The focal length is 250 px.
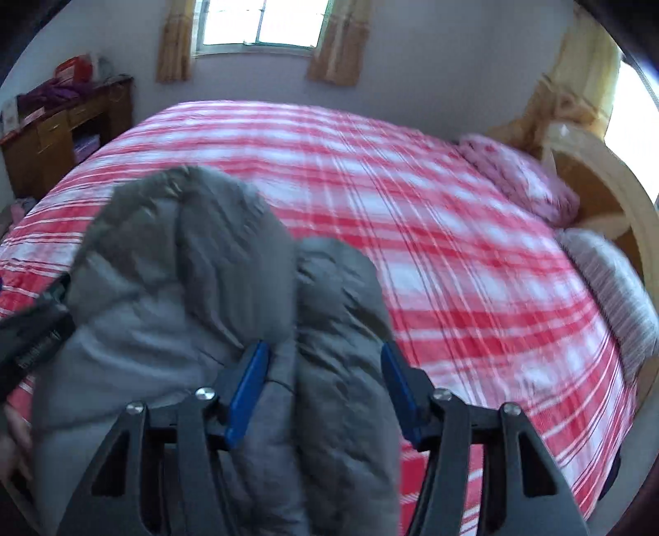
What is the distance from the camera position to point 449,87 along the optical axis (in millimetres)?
1383

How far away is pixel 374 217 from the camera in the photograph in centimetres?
37.6

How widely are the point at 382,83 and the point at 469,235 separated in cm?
171.9

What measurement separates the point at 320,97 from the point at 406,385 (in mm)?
2001

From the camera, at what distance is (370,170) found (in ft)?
1.66

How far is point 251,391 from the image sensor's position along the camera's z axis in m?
0.09

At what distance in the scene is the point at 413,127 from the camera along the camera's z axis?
1678 mm

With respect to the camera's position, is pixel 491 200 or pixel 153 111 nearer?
pixel 491 200

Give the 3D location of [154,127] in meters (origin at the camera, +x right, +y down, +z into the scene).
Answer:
(-0.520, -0.493, 0.568)

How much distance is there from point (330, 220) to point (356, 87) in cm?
175.6

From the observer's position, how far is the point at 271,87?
1.43m

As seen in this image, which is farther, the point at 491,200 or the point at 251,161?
the point at 491,200

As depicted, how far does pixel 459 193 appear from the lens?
1.809 ft

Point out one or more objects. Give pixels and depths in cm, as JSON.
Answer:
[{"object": "red-and-white plaid bed cover", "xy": [431, 230], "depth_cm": 38.8}]

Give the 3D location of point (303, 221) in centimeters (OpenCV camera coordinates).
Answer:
(-2.2, -8.3, 33.5)

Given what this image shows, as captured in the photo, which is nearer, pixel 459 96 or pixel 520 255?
pixel 520 255

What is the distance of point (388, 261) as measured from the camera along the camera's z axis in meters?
0.32

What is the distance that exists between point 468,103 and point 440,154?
56.09 inches
